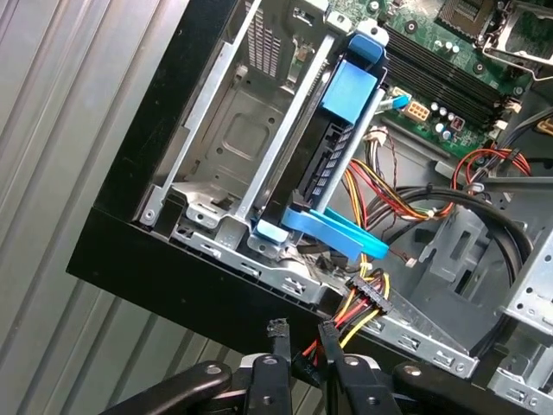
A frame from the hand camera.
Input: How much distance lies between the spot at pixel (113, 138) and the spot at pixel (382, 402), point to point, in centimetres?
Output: 32.0 centimetres.
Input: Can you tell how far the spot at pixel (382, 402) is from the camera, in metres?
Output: 0.086 metres.
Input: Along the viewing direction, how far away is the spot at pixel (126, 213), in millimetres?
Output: 160 millimetres.
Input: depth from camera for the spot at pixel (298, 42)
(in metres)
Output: 0.211 metres.
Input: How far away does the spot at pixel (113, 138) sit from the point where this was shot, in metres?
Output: 0.322 metres.
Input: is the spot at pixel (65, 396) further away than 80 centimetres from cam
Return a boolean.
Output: False
